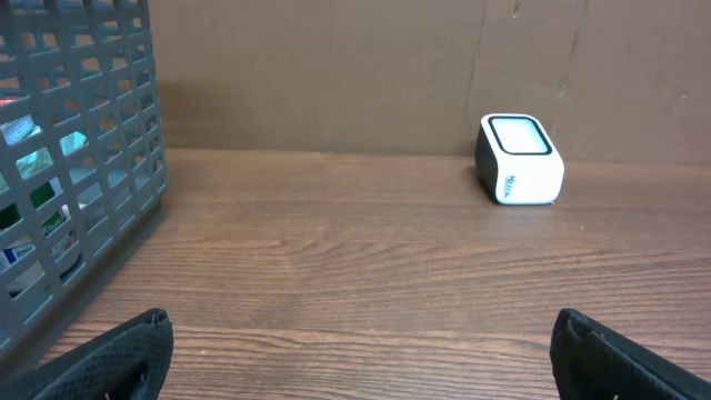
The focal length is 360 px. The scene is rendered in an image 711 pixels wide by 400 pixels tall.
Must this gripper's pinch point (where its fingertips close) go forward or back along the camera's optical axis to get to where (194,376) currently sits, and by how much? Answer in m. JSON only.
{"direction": "forward", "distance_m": 0.162}

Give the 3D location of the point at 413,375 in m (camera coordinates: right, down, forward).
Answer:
(0.041, 0.127, 0.263)

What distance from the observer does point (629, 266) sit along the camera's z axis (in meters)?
0.374

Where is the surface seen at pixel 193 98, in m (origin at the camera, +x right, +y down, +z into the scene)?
(-0.270, -0.170, 0.593)

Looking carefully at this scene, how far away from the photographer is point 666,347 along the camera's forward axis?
289mm

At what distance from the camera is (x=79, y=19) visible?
0.843 ft

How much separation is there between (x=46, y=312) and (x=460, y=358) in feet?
0.986

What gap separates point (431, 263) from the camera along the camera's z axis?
1.218 ft

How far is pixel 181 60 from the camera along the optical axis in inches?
22.20

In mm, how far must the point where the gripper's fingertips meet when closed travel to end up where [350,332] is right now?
212

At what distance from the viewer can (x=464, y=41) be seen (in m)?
0.535

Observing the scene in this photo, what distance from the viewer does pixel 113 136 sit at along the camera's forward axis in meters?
0.308

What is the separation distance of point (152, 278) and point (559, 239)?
436mm

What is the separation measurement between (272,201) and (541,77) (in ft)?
1.475

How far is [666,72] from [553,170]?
28.8 cm

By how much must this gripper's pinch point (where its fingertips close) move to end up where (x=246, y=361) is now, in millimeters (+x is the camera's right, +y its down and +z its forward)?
(-83, 87, 174)

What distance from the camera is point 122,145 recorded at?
0.322 m

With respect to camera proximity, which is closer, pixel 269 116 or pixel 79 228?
pixel 79 228

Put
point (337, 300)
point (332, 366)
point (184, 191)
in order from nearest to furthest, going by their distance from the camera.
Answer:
point (332, 366) < point (337, 300) < point (184, 191)

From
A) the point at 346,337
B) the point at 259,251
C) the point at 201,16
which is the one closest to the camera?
the point at 346,337

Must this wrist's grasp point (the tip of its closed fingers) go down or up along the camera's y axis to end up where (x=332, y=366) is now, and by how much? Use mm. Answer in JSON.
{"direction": "down", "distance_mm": 89}

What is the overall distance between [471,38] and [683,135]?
40.5 cm

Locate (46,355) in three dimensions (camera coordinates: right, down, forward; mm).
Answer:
(-234, 116, 269)

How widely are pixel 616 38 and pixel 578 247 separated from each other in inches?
13.61

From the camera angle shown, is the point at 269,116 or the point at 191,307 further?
the point at 269,116

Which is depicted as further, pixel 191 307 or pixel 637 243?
pixel 637 243

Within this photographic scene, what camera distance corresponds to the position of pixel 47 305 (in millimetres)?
249
